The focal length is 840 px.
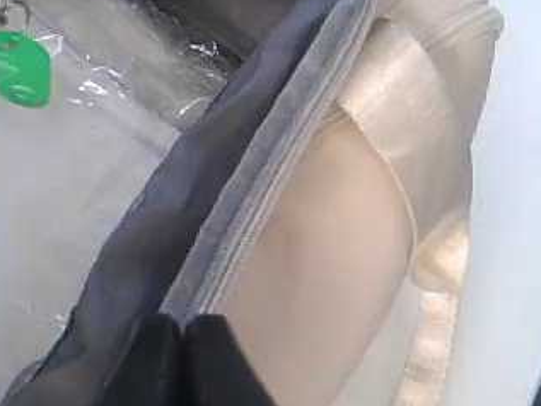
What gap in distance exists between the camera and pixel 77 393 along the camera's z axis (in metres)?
0.21

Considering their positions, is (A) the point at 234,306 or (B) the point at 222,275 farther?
(A) the point at 234,306

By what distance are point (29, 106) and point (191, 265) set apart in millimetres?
144

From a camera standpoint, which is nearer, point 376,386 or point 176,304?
point 176,304

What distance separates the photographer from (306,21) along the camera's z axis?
0.30 m

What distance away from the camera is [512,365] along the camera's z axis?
0.40 metres

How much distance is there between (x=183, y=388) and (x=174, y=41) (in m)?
0.30

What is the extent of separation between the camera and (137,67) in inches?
14.53

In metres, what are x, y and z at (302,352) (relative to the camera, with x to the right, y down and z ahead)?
(0.012, 0.056, 0.323)

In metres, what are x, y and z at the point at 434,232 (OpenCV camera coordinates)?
(0.063, 0.011, 0.340)

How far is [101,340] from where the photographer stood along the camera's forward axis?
225 mm

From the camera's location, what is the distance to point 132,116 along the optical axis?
0.36 meters

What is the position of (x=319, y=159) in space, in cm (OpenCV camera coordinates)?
(1.8, -1.6, 31.3)

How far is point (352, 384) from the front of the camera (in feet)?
1.22

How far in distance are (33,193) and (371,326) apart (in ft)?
0.47

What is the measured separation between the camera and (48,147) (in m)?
0.34

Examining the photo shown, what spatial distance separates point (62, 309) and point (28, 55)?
0.11 m

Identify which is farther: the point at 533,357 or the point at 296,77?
the point at 533,357

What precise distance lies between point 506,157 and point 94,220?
22.9 centimetres

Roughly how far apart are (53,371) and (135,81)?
17.6cm

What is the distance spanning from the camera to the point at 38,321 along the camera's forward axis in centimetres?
31.4

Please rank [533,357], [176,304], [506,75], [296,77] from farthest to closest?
[506,75] > [533,357] > [296,77] > [176,304]

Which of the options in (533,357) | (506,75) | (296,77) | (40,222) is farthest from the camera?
(506,75)
